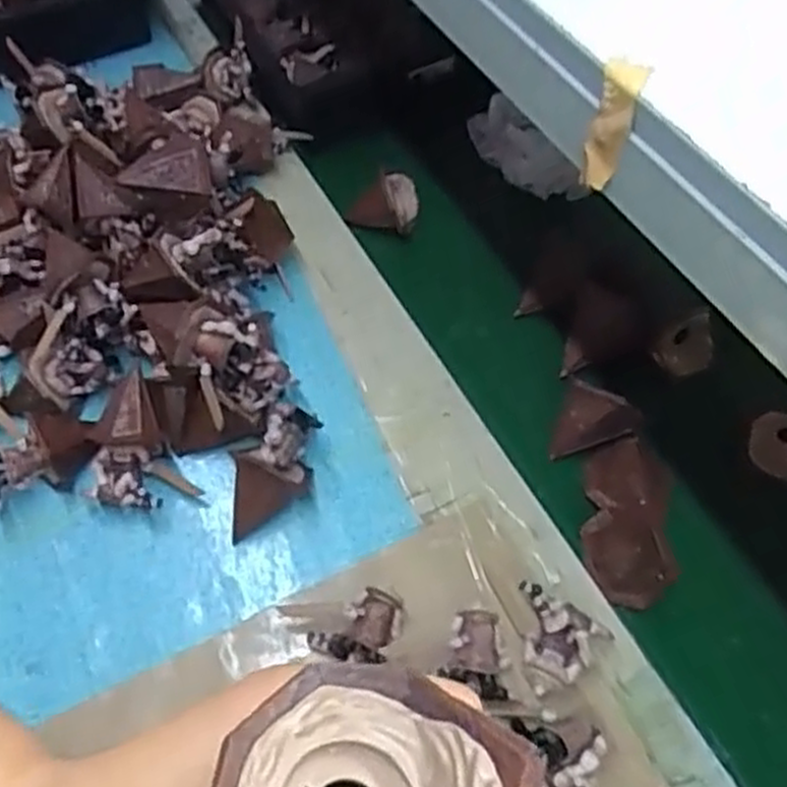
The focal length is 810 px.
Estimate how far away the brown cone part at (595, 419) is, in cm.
61.6
